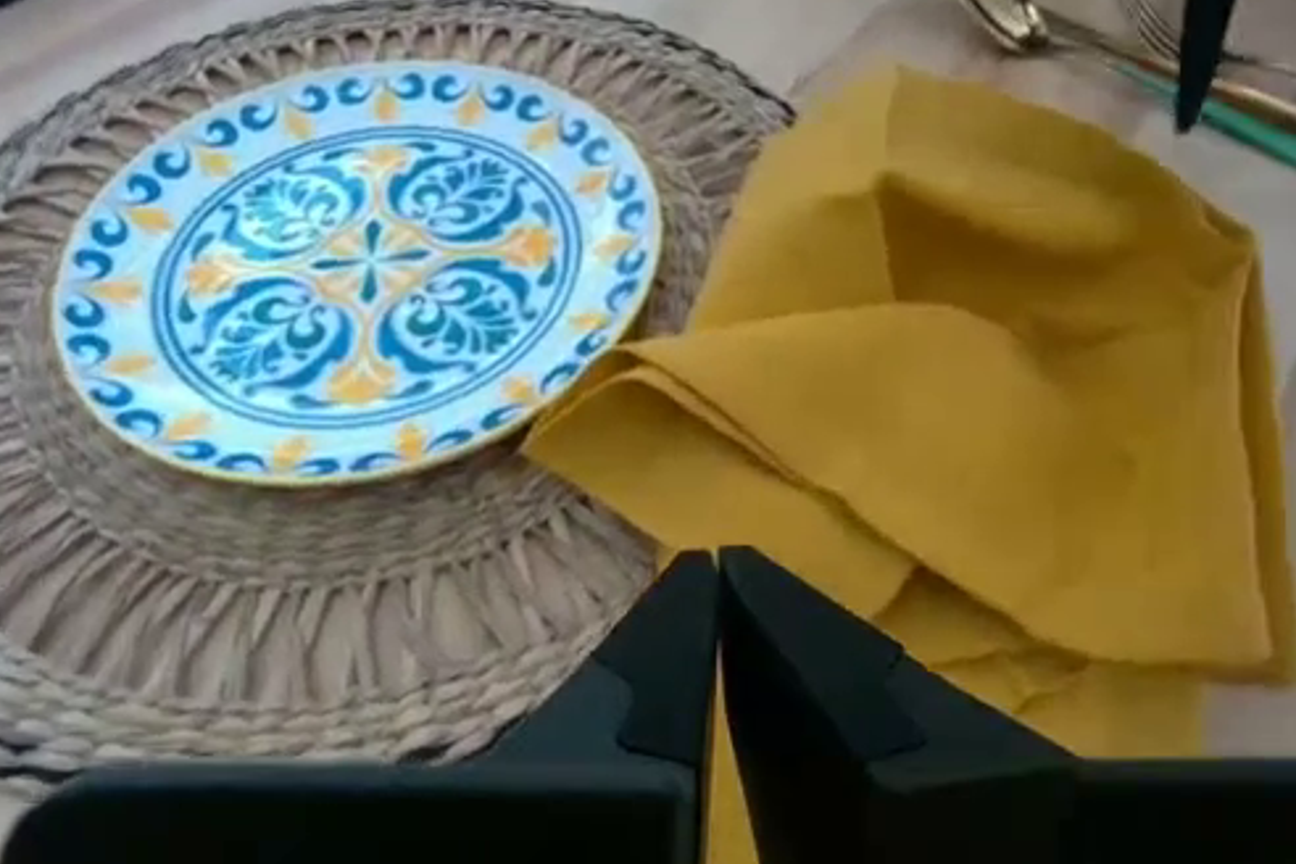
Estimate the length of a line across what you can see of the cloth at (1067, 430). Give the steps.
Real size: about 16.8 cm
Opposite edges: (717, 256), (1283, 538)
Size in pixels = sqrt((1283 - 717)^2 + (538 - 256)^2) = 632 px
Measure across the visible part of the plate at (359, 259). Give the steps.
Real size: about 20.6 cm
Opposite edges: (53, 333), (661, 211)
Size in pixels = sqrt((661 - 53)^2 + (333 - 211)^2) = 620 px
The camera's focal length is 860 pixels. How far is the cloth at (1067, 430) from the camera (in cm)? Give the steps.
Distance = focal length * real size / size in pixels = 860 * 16.8 / 632 = 22.9 cm
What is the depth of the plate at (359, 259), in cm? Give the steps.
Distance = focal length * real size / size in pixels = 860 * 20.6 / 620 = 28.6 cm
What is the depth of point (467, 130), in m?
0.346
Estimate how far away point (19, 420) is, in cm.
28.0
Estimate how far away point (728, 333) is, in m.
0.231
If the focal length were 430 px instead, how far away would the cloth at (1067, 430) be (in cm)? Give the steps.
Distance = focal length * real size / size in pixels = 430 * 16.8 / 632 = 11.4 cm
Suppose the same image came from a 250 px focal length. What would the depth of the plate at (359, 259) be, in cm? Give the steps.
Distance = focal length * real size / size in pixels = 250 * 20.6 / 620 = 8.3 cm
